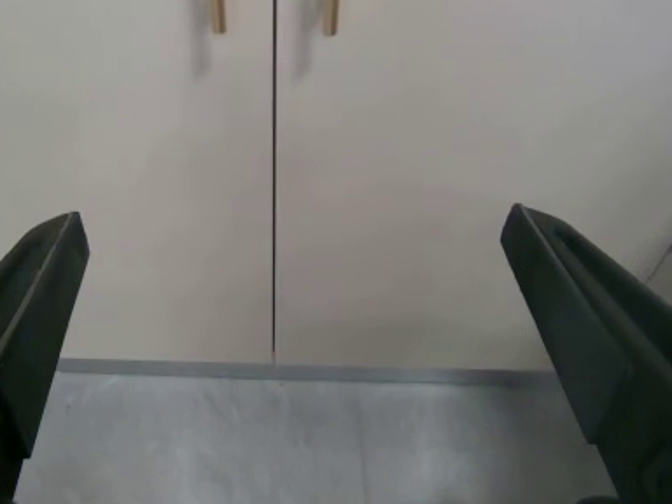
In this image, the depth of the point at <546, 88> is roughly 19.6 in.
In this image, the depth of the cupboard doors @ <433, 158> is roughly 21.3 in.
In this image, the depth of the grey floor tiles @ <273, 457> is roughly 31.6 in.
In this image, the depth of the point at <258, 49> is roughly 17.9 in.
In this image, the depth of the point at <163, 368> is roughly 34.5 in.
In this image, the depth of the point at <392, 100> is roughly 19.5 in.
